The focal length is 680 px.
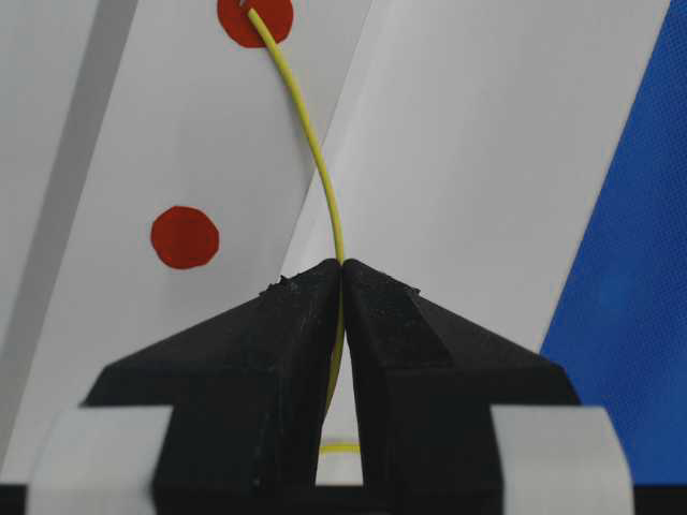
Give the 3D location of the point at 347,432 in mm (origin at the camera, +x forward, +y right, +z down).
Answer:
(205, 5, 54)

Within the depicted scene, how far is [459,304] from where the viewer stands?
20.4 centimetres

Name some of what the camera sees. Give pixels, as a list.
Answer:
- solder (319, 161)

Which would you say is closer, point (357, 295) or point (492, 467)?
point (492, 467)

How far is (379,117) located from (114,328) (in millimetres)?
91

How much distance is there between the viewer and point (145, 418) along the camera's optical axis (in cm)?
7.0

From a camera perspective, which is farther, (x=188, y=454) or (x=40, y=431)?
(x=40, y=431)

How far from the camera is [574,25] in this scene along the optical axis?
193 millimetres

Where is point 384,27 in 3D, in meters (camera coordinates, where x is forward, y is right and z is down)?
(0.185, 0.014, -0.061)

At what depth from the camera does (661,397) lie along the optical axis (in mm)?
219

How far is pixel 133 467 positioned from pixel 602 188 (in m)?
0.179

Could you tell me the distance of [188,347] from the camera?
8.8cm

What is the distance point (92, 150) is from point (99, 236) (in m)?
0.021

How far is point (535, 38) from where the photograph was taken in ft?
0.631

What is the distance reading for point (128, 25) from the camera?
168 mm

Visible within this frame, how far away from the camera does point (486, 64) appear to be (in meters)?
0.192

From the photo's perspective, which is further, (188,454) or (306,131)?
(306,131)
